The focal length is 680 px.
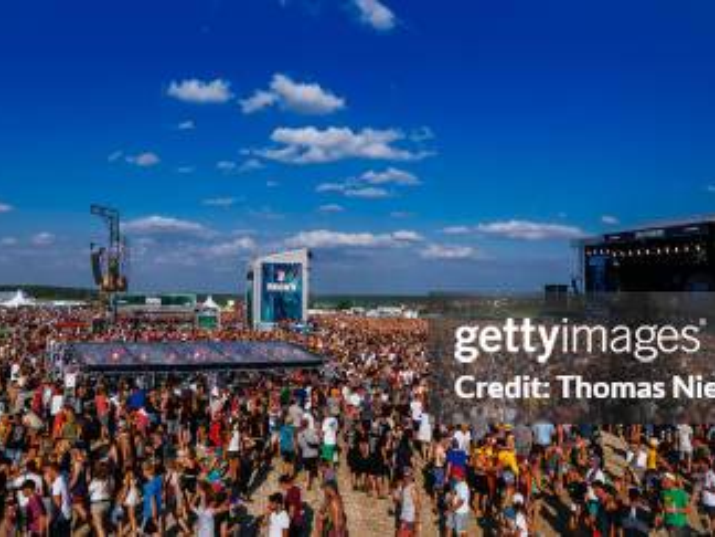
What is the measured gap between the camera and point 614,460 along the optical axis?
13630mm

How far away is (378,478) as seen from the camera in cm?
1113

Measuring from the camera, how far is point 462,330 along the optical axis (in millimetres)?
13911

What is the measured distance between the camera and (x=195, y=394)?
1337 cm

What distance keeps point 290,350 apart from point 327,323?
3105 centimetres

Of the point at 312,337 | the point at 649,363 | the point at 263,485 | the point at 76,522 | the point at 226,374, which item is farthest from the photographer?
the point at 312,337

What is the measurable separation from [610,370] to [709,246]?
81.7ft

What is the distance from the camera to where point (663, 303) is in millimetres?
36044

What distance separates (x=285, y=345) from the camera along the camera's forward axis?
18.9m

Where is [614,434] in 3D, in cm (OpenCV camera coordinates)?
(590, 384, 1626)

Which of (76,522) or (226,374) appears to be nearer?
(76,522)

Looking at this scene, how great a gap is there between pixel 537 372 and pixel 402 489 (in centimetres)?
917

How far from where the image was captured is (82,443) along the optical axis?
9.99 metres

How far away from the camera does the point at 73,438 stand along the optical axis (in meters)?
10.7

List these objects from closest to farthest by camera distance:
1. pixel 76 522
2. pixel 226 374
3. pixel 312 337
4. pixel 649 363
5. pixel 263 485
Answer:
1. pixel 76 522
2. pixel 263 485
3. pixel 649 363
4. pixel 226 374
5. pixel 312 337

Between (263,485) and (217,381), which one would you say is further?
(217,381)

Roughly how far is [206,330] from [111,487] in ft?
103

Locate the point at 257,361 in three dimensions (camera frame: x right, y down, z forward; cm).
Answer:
(-245, 224, 1627)

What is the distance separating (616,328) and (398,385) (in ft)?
18.2

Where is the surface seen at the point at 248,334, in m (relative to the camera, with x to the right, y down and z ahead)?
(-5.40, 3.25, 32.93)

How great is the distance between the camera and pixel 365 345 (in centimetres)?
2931

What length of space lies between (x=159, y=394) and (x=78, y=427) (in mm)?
2655
